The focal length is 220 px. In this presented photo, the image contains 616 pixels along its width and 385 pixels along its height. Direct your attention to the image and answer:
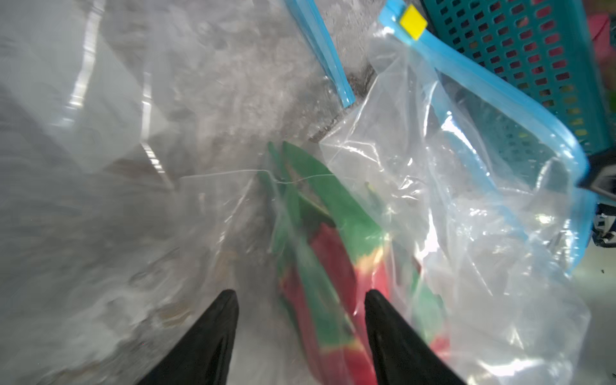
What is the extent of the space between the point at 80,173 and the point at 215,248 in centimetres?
8.7

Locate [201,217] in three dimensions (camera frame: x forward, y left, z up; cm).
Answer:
(14.9, 7.0, -2.3)

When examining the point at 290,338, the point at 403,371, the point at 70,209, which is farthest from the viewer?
the point at 290,338

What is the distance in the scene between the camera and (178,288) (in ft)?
0.470

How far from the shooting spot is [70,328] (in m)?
0.122

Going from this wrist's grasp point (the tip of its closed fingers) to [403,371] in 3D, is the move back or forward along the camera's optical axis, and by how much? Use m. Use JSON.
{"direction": "back", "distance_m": 0.030}

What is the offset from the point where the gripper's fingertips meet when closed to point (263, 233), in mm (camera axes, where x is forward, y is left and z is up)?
(70, 31, 13)

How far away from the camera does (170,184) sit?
0.141 meters

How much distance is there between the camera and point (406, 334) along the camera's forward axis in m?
0.068

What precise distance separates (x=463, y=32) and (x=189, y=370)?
1.065ft

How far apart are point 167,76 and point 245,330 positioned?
17.5cm

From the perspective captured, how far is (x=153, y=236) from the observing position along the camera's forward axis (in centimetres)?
13.8

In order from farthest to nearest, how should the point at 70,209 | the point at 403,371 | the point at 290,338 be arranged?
the point at 290,338, the point at 70,209, the point at 403,371

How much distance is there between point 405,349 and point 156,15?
206 mm

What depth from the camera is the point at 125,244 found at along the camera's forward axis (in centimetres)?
13.2

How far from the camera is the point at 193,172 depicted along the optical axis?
147 mm

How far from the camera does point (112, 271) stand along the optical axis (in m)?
0.130

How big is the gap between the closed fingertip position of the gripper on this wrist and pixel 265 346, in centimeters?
10.2

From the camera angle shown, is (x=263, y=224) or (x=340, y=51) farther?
(x=340, y=51)

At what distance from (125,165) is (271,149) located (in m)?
0.093

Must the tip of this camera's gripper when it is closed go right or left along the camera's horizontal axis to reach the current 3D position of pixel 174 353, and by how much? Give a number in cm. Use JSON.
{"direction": "left", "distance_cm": 3.8}

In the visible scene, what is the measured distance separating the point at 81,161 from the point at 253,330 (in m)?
0.152

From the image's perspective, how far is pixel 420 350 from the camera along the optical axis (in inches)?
2.47

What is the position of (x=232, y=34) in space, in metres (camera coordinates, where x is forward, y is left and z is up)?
(0.156, 0.051, 0.100)

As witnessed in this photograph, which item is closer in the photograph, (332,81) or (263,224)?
(263,224)

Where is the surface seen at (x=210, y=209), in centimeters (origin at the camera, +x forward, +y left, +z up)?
(15.1, 6.5, -1.8)

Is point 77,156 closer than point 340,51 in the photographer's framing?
Yes
